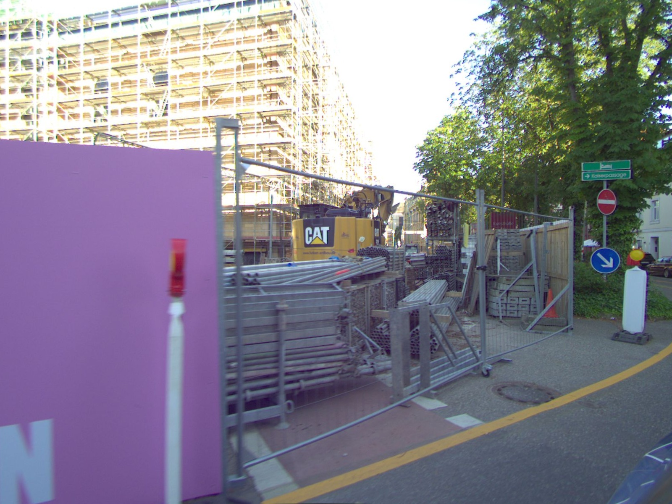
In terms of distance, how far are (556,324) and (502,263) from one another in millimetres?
2958

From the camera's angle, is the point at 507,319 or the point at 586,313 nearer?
the point at 507,319

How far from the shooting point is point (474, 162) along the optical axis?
1286 inches

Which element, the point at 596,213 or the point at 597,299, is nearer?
the point at 597,299

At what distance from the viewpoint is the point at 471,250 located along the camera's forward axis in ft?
39.5

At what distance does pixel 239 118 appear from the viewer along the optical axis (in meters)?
2.49

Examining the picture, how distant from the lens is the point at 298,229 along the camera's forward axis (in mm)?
13709

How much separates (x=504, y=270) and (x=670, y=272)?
27.4 m

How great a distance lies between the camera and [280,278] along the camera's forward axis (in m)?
4.38

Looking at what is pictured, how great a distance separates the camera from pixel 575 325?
8.29 metres

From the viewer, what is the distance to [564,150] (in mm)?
12791

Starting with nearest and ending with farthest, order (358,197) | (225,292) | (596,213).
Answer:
(225,292) → (596,213) → (358,197)

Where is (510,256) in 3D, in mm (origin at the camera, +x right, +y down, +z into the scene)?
(4349, 119, 10564)

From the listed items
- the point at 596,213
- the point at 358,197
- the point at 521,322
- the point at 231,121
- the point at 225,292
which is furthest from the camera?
the point at 358,197

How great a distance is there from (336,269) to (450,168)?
2672cm

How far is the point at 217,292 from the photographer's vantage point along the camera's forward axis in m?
3.57

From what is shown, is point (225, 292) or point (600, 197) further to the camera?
point (600, 197)

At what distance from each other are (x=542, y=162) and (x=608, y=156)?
41.8 feet

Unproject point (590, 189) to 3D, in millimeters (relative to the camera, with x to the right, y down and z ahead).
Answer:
(7232, -1726, 12079)

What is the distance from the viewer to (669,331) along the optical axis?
7880 mm

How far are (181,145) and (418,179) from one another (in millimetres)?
37825

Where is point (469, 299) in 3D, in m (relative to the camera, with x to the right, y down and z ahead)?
(3.65, 1.25, 11.55)

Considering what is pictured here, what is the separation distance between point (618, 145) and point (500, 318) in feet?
18.5
